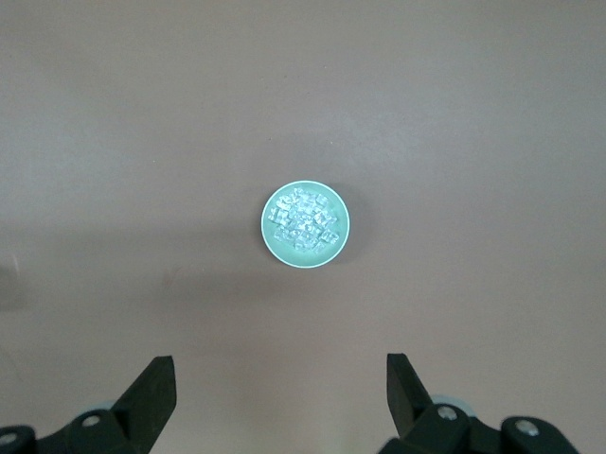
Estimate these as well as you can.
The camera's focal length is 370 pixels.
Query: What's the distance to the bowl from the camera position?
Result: Its depth is about 581 mm.
